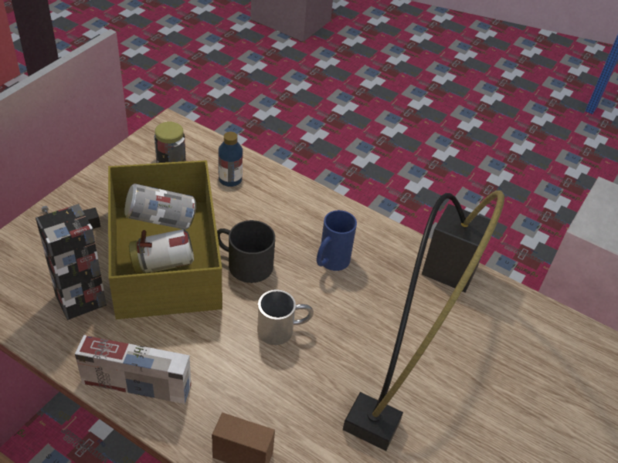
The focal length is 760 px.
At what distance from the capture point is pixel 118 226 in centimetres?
158.5

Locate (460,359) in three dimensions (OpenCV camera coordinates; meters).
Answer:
(0.283, 0.241, 1.421)

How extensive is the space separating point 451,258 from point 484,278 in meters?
0.123

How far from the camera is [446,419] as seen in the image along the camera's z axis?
133.1cm

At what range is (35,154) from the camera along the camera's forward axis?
1786 mm

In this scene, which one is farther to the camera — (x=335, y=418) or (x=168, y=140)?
(x=168, y=140)

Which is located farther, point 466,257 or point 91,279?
point 466,257

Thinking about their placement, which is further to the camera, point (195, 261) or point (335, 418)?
point (195, 261)

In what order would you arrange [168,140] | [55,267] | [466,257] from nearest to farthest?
1. [55,267]
2. [466,257]
3. [168,140]

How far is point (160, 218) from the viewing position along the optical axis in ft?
4.690

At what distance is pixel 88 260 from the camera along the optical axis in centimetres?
133.8

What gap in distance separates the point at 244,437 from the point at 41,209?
717 mm

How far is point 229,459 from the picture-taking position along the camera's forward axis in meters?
1.230

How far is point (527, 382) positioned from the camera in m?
1.398

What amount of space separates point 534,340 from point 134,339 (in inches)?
29.95

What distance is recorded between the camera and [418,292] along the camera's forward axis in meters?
1.527

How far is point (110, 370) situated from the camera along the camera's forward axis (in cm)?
127.3

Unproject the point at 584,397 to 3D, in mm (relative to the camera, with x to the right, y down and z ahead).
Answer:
(503, 304, 1385)

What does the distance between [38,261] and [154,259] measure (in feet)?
0.842

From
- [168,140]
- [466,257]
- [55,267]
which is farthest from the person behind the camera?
[168,140]

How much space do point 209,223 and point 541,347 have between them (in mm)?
708

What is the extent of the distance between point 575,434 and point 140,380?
29.88 inches

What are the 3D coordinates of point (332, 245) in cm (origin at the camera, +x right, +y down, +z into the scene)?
(4.7, 2.7, 149.8)
